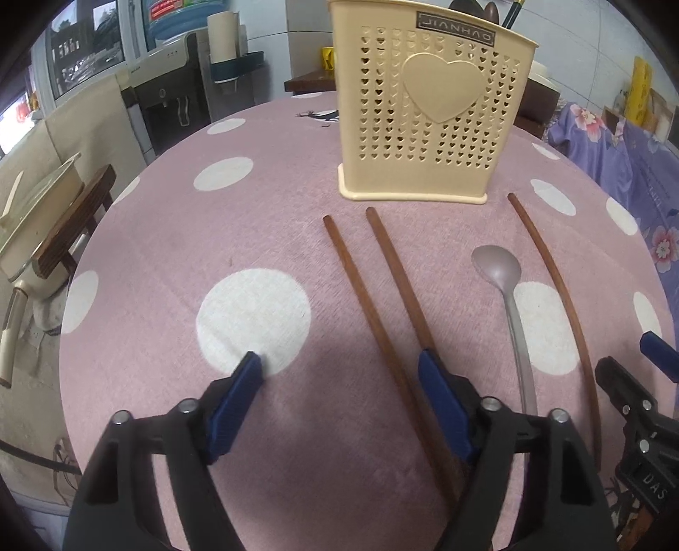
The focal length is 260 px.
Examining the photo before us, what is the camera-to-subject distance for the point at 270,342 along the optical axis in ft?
0.428

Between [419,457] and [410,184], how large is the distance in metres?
0.185

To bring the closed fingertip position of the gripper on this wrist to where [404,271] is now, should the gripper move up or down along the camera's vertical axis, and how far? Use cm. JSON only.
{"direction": "up", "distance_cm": 4.3}

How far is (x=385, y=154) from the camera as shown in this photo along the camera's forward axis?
0.566 feet

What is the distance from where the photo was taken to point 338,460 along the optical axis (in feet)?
0.314

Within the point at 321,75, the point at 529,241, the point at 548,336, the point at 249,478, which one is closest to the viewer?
the point at 249,478

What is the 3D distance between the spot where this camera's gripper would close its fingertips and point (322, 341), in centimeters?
1.1

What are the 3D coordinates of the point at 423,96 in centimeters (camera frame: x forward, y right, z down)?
(12.8, 5.3, -12.0)

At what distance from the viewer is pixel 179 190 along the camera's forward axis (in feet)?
0.757

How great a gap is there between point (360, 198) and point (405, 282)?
86 mm

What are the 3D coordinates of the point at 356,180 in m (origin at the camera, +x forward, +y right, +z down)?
(0.188, 0.012, -0.080)

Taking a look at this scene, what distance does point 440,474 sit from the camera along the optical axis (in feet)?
0.288

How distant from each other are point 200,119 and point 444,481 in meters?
0.903

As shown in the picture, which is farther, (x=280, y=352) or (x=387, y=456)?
(x=280, y=352)

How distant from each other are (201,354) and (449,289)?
0.149 meters

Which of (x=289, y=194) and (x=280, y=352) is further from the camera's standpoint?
(x=289, y=194)

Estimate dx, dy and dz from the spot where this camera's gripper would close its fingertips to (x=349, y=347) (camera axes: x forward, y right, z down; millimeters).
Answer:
(-2, 5, -3)

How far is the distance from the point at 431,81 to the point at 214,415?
200 millimetres

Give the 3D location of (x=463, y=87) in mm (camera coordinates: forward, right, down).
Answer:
(118, 80, -128)

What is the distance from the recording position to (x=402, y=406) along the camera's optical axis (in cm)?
10.9

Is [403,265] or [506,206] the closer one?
[403,265]

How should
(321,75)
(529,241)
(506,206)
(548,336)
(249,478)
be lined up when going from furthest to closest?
(321,75) > (506,206) > (529,241) > (548,336) > (249,478)

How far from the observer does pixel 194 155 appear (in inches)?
11.30

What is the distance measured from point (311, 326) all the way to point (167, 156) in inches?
14.77

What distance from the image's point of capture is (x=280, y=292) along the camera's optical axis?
150 millimetres

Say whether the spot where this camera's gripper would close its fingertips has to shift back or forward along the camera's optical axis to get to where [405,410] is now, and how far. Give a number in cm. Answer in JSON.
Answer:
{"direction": "back", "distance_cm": 2.2}

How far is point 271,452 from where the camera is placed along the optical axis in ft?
0.320
